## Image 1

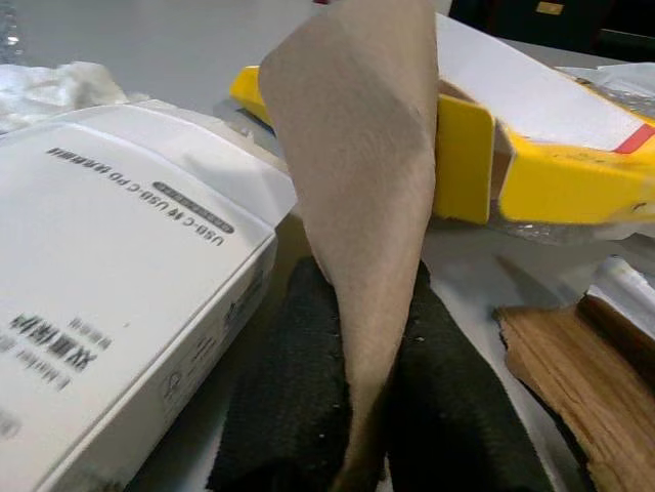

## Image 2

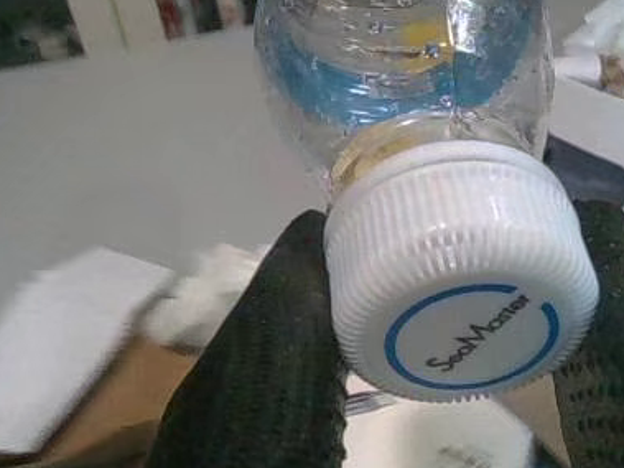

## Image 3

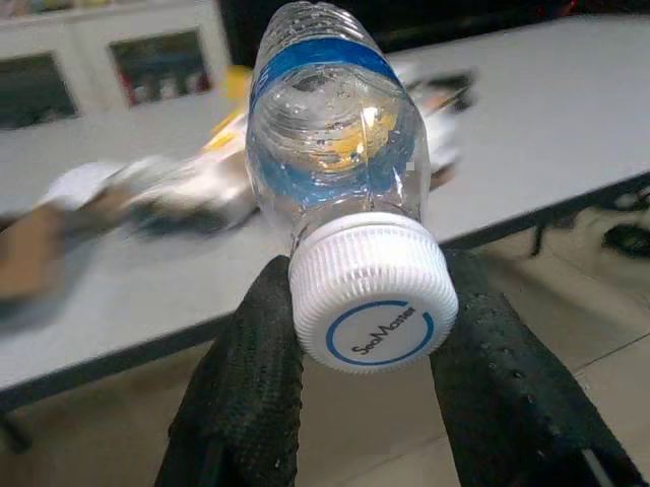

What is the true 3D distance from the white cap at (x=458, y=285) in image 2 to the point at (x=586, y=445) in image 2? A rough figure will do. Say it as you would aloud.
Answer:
One inch.
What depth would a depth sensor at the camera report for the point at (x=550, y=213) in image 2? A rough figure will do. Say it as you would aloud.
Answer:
Three inches.
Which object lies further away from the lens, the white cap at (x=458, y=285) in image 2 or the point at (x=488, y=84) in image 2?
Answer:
The point at (x=488, y=84) in image 2.
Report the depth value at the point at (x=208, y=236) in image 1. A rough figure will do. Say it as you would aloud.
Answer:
Four inches.
